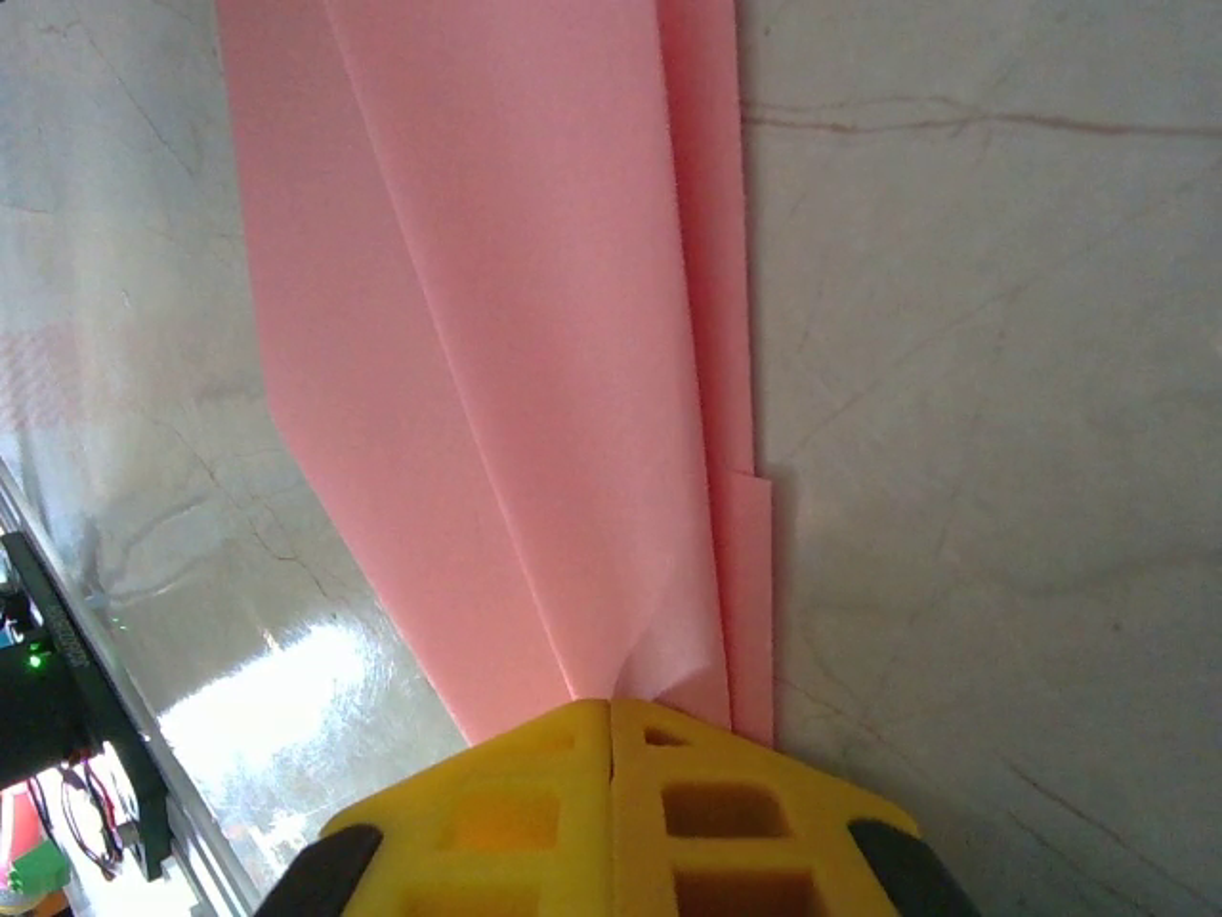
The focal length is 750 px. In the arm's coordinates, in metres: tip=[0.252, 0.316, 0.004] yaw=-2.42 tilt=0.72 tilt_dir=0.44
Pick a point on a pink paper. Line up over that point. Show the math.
Pink paper: pixel (516, 411)
Spot straight below the gripper: (617, 742)
Error right in the picture ≈ -0.012 m
Error up in the picture ≈ 0.041 m
Picture right, in the arm's axes = (cos(yaw), sin(yaw)) = (cos(-2.42), sin(-2.42)) = (-0.751, -0.661)
Picture up, in the arm's axes = (-sin(yaw), cos(yaw)) = (0.661, -0.751)
Move = error right · picture right + error up · picture up = -0.012 · (-0.751, -0.661) + 0.041 · (0.661, -0.751) = (0.036, -0.023) m
Goal = tip + move = (0.252, 0.316) + (0.036, -0.023) = (0.288, 0.293) m
Distance to move = √(0.036² + (-0.023)²) = 0.043 m
Already lined up (within 0.02 m)? 0.043 ≥ 0.02, so no
